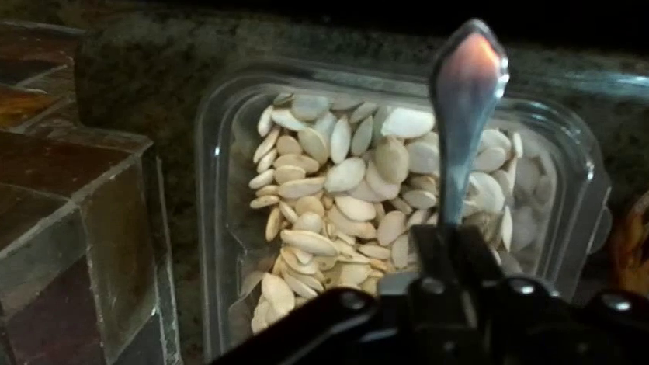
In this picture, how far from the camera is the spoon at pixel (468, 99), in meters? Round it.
0.15 m
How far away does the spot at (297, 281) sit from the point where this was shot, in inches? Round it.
10 in
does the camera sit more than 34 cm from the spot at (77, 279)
No
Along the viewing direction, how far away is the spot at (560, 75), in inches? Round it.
9 in
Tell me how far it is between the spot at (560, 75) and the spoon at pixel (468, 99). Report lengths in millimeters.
100 mm
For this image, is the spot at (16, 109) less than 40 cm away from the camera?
Yes
